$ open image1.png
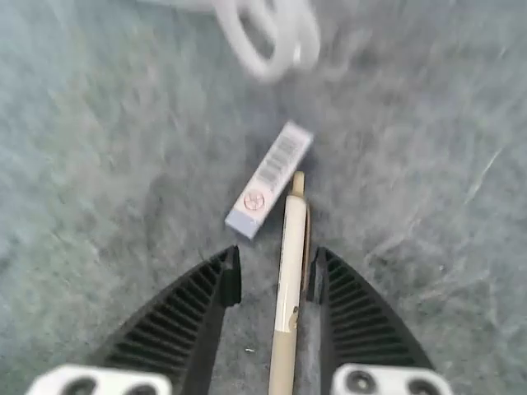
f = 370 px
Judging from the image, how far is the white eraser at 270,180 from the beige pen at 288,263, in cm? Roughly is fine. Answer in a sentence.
The 3D distance between the white eraser at 270,180 and the beige pen at 288,263 comes to 4cm.
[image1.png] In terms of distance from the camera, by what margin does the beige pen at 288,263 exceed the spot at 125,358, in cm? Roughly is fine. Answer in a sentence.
The depth of the beige pen at 288,263 minus the depth of the spot at 125,358 comes out to 9cm.
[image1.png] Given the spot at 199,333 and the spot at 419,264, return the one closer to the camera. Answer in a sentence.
In the comparison between the spot at 199,333 and the spot at 419,264, the closer to the camera is the spot at 199,333.
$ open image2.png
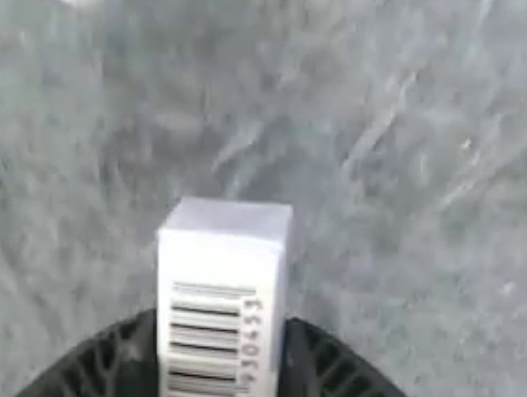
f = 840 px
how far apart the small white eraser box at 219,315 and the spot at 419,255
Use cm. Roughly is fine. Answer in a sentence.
The distance of the small white eraser box at 219,315 from the spot at 419,255 is about 15cm.
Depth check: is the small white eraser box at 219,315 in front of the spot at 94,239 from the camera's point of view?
Yes
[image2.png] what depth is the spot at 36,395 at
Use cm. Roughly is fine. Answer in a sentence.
From where the picture was taken, the spot at 36,395 is about 11cm away.
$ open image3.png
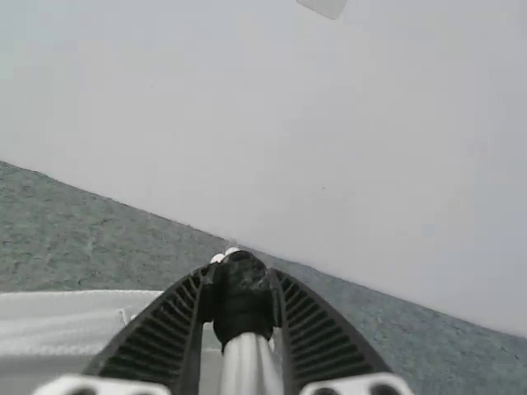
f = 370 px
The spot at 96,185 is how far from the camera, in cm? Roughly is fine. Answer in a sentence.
The estimated depth of the spot at 96,185 from the camera is 53cm.
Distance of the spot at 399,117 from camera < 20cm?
No
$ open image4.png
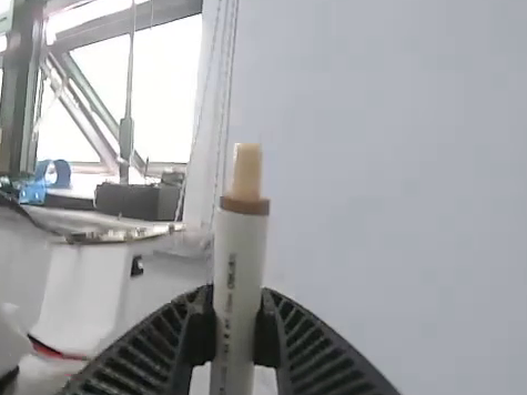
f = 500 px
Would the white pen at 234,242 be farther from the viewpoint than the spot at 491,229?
No
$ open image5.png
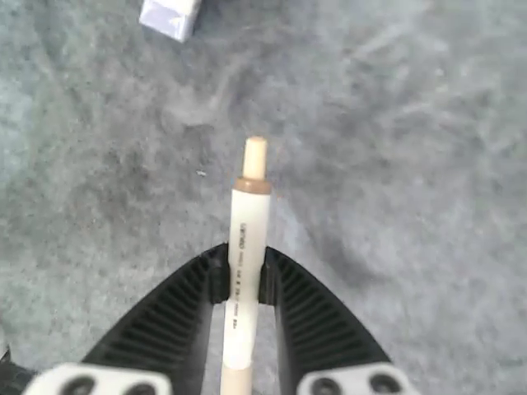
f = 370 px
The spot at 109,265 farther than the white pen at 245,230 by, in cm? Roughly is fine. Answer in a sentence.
The camera's distance to the spot at 109,265 is greater than its distance to the white pen at 245,230 by 7cm.
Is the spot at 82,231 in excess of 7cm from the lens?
Yes
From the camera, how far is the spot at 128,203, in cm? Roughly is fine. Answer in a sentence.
The distance from the camera to the spot at 128,203 is 17cm.
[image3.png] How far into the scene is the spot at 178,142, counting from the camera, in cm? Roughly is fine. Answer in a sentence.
Seen from the camera, the spot at 178,142 lies at a depth of 50cm.
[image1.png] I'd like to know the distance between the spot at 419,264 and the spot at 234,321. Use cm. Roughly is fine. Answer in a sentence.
Between the spot at 419,264 and the spot at 234,321, the distance is 10cm.
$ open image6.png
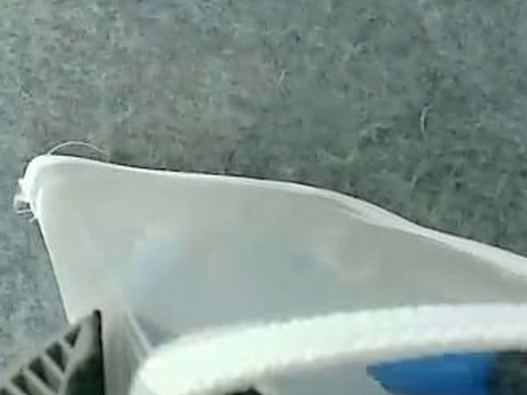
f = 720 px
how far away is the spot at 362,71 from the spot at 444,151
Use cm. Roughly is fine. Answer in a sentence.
The Euclidean distance from the spot at 444,151 to the spot at 362,71 measures 5cm.
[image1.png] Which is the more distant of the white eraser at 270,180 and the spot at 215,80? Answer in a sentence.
Of the white eraser at 270,180 and the spot at 215,80, the camera is farther from the spot at 215,80.
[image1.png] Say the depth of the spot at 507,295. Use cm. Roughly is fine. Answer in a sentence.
From the lens, the spot at 507,295 is about 18cm away.
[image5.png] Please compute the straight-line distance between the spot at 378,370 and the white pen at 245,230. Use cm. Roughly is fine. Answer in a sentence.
The spot at 378,370 and the white pen at 245,230 are 6cm apart.
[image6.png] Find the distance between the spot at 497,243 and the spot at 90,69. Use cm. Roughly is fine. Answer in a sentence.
The actual distance between the spot at 497,243 and the spot at 90,69 is close to 18cm.
